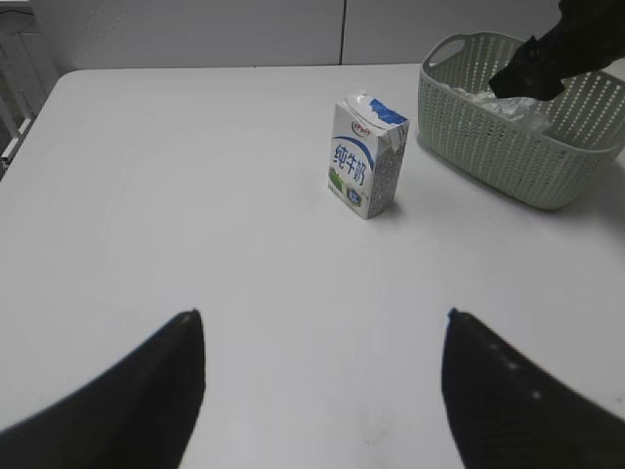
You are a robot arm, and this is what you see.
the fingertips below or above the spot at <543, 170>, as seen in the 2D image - below
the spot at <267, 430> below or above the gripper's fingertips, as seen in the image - below
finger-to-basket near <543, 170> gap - 41 cm
